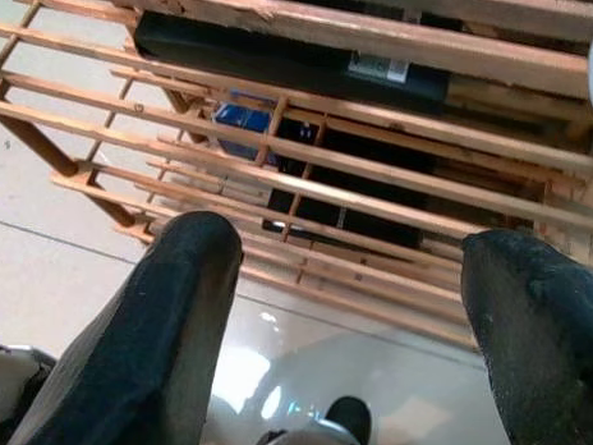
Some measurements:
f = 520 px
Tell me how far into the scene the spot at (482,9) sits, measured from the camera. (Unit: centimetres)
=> Around 21.0 cm.
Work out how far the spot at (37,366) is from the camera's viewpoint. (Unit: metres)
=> Around 0.464 m.
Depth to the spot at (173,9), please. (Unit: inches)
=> Around 9.2 in.
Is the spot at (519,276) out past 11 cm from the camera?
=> No.
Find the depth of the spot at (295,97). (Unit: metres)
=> Around 0.387 m.
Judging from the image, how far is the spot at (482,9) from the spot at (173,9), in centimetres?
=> Around 13.7 cm.
